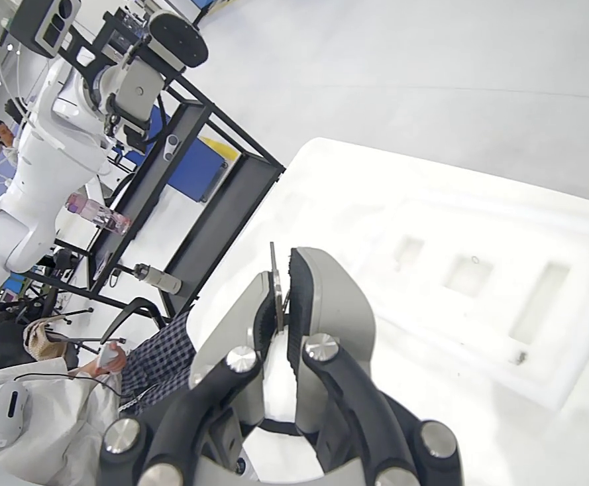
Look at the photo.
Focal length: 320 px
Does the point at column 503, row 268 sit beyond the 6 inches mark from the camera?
yep
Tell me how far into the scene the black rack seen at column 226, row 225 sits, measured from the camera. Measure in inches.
The range from the camera to the black rack seen at column 226, row 225 is 53.4 inches.
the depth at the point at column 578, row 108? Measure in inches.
Along the camera's viewing axis, the point at column 578, row 108 is 39.4 inches out.
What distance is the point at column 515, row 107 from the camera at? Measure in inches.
The point at column 515, row 107 lies at roughly 45.5 inches from the camera.
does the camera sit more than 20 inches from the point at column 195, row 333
yep
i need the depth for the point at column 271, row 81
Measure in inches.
The point at column 271, row 81 lies at roughly 103.8 inches from the camera.
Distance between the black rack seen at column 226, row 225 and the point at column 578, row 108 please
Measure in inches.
The segment joining the black rack seen at column 226, row 225 and the point at column 578, row 108 has a length of 52.3 inches.
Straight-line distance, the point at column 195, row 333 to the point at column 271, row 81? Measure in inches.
distance from the point at column 195, row 333 to the point at column 271, row 81 is roughly 94.9 inches
